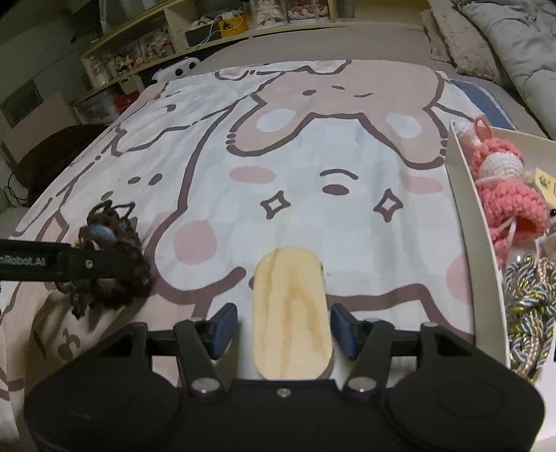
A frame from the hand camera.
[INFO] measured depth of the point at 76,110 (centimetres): 131
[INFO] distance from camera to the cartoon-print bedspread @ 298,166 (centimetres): 27
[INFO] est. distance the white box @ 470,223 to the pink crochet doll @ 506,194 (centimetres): 4
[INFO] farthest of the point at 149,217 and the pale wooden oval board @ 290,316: point at 149,217
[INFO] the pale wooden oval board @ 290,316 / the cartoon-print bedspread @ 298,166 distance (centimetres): 18
